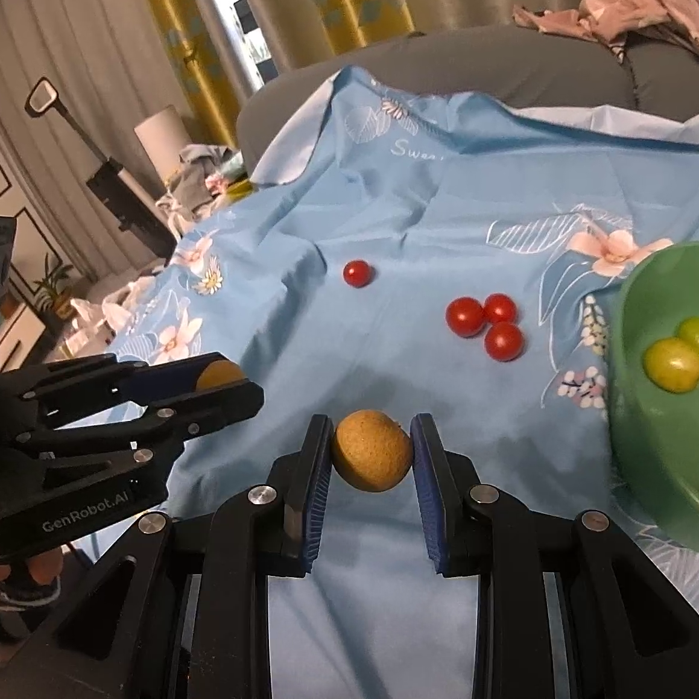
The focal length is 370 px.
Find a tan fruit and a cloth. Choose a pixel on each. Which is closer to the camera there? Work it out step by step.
Tan fruit: pixel (372, 453), depth ≈ 10.5 cm
Cloth: pixel (459, 194), depth ≈ 44.0 cm
Compare the depths: 10.5 < 44.0
Closer: tan fruit
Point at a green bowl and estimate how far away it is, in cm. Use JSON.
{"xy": [670, 444], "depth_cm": 17.0}
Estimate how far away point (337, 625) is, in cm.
15.6
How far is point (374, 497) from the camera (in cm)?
22.0
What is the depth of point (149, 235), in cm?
125.9
